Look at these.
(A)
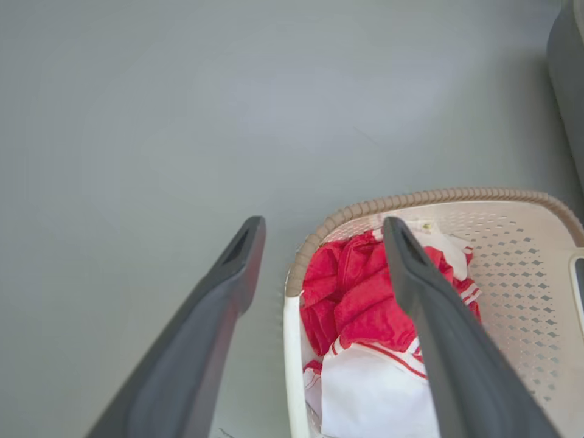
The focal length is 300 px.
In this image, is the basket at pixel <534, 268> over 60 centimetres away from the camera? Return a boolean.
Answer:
False
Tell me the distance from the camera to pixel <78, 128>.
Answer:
Around 29.4 centimetres.
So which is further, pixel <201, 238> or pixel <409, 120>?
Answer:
Pixel <409, 120>.
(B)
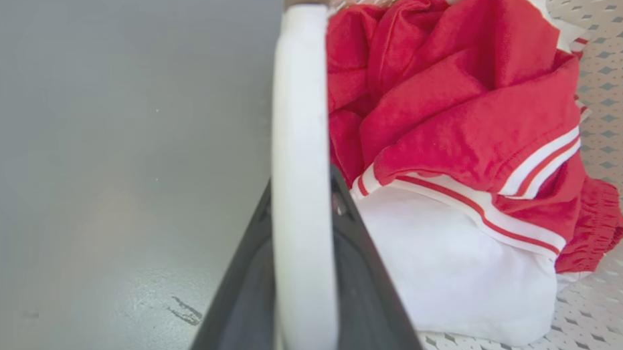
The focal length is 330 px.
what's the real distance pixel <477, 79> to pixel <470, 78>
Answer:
Around 0.6 centimetres.
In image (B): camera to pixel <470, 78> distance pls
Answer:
Around 15.7 centimetres.
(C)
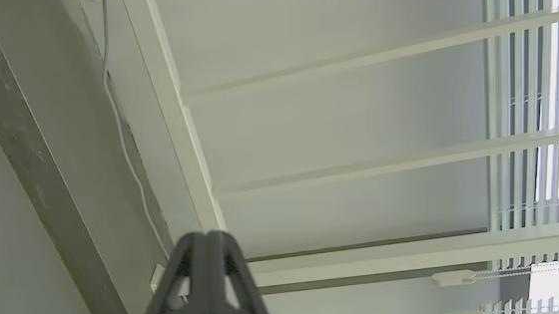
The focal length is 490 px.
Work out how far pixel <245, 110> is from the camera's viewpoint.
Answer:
Around 99.9 centimetres.
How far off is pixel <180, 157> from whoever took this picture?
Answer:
Around 80.8 centimetres.
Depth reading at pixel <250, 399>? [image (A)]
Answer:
Around 29.1 centimetres.
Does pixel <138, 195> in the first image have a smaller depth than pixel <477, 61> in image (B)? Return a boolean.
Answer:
False
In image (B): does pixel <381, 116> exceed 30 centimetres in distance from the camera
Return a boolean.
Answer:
False
